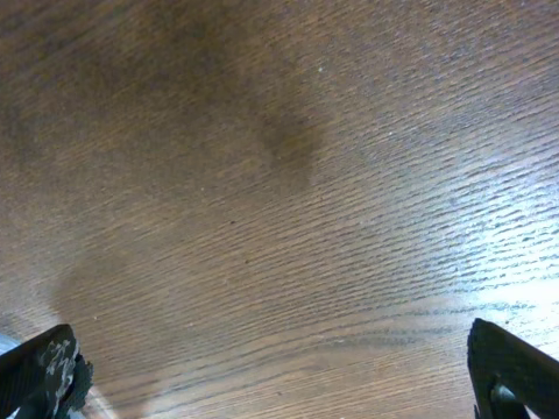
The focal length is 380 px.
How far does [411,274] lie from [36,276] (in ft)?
0.545

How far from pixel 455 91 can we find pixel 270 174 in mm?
70

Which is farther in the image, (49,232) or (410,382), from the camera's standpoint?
(410,382)

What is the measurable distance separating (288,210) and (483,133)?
0.074m

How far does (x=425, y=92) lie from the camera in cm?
13.0

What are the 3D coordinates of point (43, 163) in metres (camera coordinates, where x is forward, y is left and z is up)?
(0.145, 0.094, 0.018)

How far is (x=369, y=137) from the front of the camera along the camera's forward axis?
137mm

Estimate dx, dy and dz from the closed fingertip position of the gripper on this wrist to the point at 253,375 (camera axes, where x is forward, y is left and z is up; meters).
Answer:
(0.090, 0.007, -0.047)

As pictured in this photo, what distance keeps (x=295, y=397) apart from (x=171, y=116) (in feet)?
0.480

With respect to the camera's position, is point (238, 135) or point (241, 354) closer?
point (238, 135)

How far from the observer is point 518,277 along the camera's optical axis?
6.19 inches

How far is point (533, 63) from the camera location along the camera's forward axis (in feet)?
0.413

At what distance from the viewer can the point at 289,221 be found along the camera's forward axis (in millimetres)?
151

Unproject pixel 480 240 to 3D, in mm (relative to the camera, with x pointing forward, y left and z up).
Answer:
(152, -78, -12)

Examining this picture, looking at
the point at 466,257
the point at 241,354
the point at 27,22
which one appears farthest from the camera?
the point at 241,354

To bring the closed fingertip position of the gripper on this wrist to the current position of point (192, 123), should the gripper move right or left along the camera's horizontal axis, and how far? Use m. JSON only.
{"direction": "left", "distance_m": 0.026}

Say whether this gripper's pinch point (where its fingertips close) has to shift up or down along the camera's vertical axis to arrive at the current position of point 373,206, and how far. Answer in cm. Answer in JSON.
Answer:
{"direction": "up", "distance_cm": 3.6}

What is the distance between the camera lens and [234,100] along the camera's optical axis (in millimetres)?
133

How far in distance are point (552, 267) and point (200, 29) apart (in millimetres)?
161

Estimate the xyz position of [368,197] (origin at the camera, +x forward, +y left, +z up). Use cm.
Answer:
(14.6, -3.4, 0.5)

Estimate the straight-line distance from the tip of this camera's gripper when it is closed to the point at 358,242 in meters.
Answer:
0.073

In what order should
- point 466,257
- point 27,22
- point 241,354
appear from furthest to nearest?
point 241,354, point 466,257, point 27,22

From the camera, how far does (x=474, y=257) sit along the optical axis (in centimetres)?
15.5

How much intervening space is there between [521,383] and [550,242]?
100 millimetres

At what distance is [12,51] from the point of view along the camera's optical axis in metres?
0.129

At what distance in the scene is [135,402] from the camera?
0.196 m
